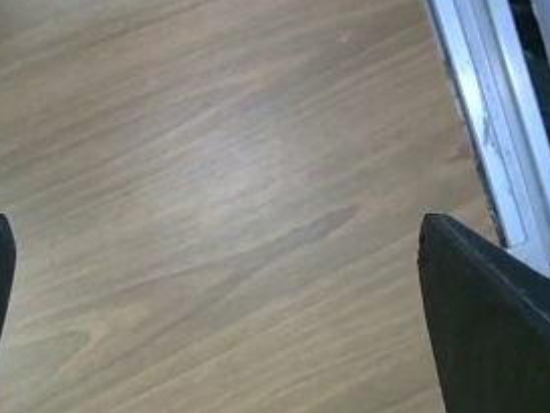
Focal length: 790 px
The estimated depth of the point at 240,29 from the camera is 339 millimetres.
Between the point at 103,349 and the point at 434,210, the distance is 167 millimetres.
The point at 456,119 has a depth from the camera of 371 millimetres.
By my estimate, the point at 127,359 is 372 millimetres from the camera.
In this image, the depth of the point at 337,365 is roughly 394 millimetres.
The distance between the lens and the point at 434,210 is 382 millimetres.
In the real scene, the point at 315,248 and the point at 240,29 are separated by 108 millimetres, point to point.
The camera sees the point at 315,248 at a depth of 375 millimetres.
